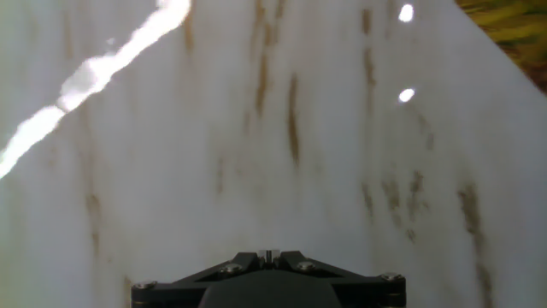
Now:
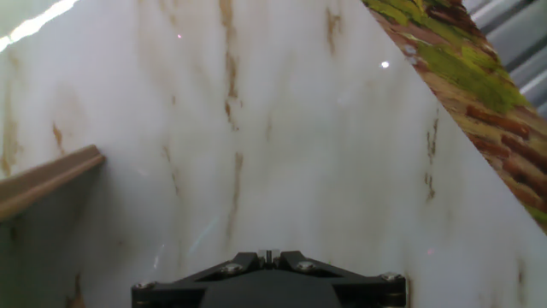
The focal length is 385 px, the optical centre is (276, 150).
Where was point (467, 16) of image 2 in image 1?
out of view
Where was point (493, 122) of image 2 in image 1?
out of view
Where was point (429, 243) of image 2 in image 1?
out of view
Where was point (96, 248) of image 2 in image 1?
out of view
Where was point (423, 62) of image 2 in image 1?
out of view
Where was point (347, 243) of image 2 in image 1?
out of view
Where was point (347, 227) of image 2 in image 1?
out of view
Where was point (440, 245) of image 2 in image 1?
out of view
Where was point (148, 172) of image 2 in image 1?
out of view
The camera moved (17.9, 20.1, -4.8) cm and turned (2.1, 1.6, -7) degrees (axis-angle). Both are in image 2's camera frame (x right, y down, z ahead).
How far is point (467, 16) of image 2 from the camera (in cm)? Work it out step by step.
Match in image 1: out of view, so can't triangulate
Depth by eye ≈ 34.6 cm
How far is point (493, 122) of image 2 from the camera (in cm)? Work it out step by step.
Match in image 1: out of view, so can't triangulate
Depth by eye ≈ 33.9 cm
